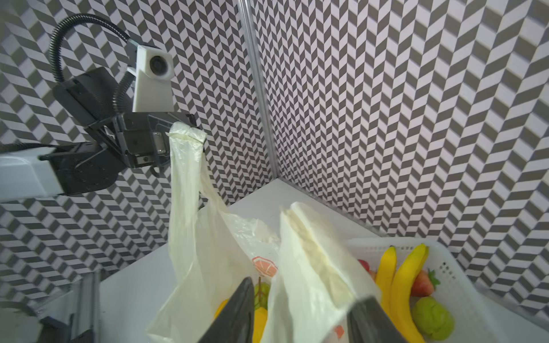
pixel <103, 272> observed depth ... 640 mm
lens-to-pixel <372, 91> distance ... 463 mm
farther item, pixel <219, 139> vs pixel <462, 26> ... pixel <219, 139>
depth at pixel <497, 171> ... 348 mm
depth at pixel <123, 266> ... 692 mm
